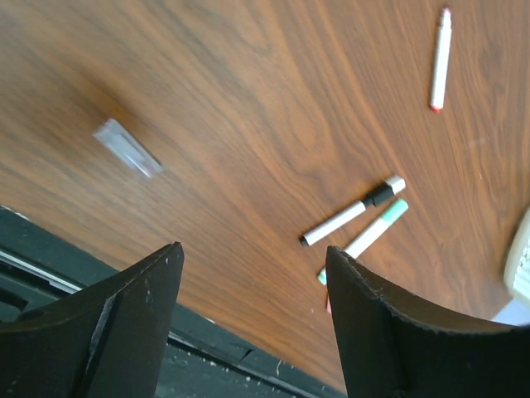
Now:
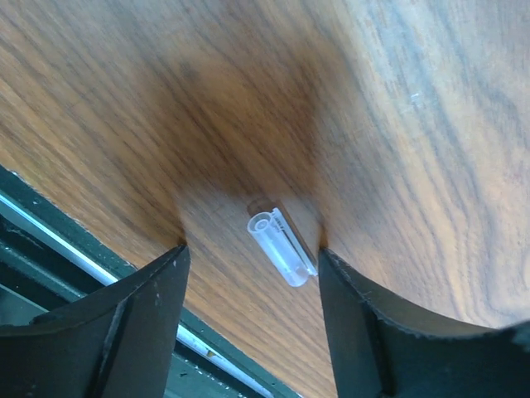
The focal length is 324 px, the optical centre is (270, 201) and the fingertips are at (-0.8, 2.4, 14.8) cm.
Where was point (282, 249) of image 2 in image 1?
[126, 148]
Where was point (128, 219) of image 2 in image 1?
out of view
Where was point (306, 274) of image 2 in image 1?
[153, 170]
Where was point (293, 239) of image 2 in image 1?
[133, 142]
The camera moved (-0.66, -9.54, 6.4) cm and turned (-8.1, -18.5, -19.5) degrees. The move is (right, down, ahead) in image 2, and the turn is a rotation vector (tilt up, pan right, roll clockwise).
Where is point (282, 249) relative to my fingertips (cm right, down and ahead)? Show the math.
In image 1: (126, 148)
Lens distortion: small
Corrected for the turn = (126, 148) rotated by (8.1, 18.5, 19.5) degrees = (266, 79)
Parallax in y = 79 − 249 = -170 px
Pixels from centre = 79 − 201 = -122 px
Depth = (focal length × move down − pixels from centre × move ahead) ÷ parallax = (324 × (-9.54) − (-122) × 6.4) ÷ (-170) = (-3090.96 − (-780.8)) ÷ (-170) = -2310.16 ÷ (-170) = 13.6 cm
Right of the camera = (x − centre x) × depth ÷ focal length = (282 − 270) × 13.6 ÷ 324 = 0.5 cm
Down from the camera = (y − centre y) × depth ÷ focal length = (249 − 201) × 13.6 ÷ 324 = 2.0 cm
Offset = (right, down, depth) − fingertips = (0.5, 2.0, 13.6) − (-0.8, 2.4, 14.8) = (1.3, -0.4, -1.2) cm
Between the fingers? maybe
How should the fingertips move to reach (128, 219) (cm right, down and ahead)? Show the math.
In image 1: out of view, so can't triangulate
Depth by eye ≈ 13.6 cm
Right of the camera = (x − centre x) × depth ÷ focal length = (128 − 270) × 13.6 ÷ 324 = -6.0 cm
Down from the camera = (y − centre y) × depth ÷ focal length = (219 − 201) × 13.6 ÷ 324 = 0.8 cm
Offset = (right, down, depth) − fingertips = (-6.0, 0.8, 13.6) − (-0.8, 2.4, 14.8) = (-5.2, -1.6, -1.2) cm
Between the fingers? no
